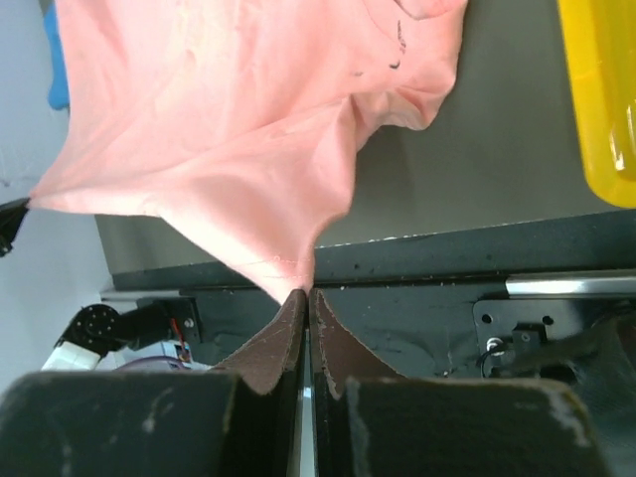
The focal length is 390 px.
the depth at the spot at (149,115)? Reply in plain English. The distance between the lens and the spot at (149,115) is 18.7in.
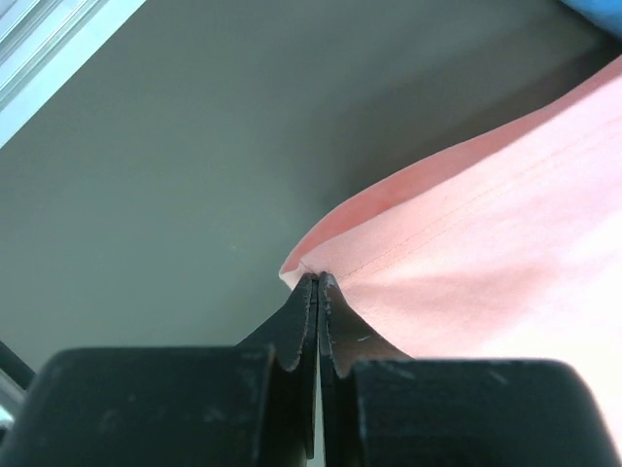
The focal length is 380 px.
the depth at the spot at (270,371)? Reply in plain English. The distance between the lens and the spot at (270,371) is 1.5in.
